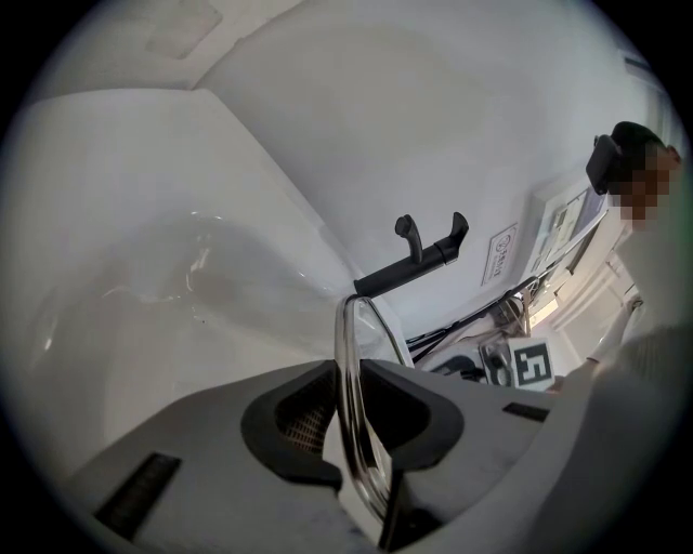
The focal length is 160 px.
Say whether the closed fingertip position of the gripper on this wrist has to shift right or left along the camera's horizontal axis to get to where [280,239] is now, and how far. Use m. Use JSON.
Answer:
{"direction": "left", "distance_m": 0.077}

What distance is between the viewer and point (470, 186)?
0.876ft

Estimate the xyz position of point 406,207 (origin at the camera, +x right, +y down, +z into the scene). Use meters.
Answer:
(0.113, -0.132, 0.284)

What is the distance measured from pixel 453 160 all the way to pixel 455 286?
40.7 cm

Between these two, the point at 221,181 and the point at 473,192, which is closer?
the point at 221,181

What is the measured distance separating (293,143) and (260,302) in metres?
0.219

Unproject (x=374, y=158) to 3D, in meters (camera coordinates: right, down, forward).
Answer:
(0.042, -0.184, 0.219)

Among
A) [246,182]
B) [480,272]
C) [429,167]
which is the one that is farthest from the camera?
[480,272]

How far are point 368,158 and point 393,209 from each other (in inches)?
3.99

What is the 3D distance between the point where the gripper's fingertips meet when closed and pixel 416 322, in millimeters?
574

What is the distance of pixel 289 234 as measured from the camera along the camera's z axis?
0.575 feet

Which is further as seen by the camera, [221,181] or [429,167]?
[429,167]

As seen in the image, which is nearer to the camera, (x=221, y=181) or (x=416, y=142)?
(x=221, y=181)

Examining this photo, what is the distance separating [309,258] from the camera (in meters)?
0.200

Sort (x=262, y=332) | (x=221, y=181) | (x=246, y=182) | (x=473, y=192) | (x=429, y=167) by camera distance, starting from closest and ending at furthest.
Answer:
1. (x=221, y=181)
2. (x=246, y=182)
3. (x=262, y=332)
4. (x=429, y=167)
5. (x=473, y=192)

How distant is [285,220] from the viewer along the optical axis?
174 mm

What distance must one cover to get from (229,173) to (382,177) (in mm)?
220

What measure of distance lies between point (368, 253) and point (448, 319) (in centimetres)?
57.0

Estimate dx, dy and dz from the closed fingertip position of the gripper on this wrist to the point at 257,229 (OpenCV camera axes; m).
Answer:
(-0.092, -0.098, 0.028)

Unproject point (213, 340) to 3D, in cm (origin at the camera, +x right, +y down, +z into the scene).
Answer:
(-14.5, 6.9, 14.3)

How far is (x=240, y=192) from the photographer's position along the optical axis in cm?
12.6

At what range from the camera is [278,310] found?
197 mm

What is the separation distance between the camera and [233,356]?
158 mm

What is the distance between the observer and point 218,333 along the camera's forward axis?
0.149 metres

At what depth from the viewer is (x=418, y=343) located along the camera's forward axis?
70.7cm

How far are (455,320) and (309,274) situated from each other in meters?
0.754

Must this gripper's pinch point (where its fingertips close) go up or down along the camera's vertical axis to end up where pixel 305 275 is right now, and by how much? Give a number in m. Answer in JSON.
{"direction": "up", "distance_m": 0.055}
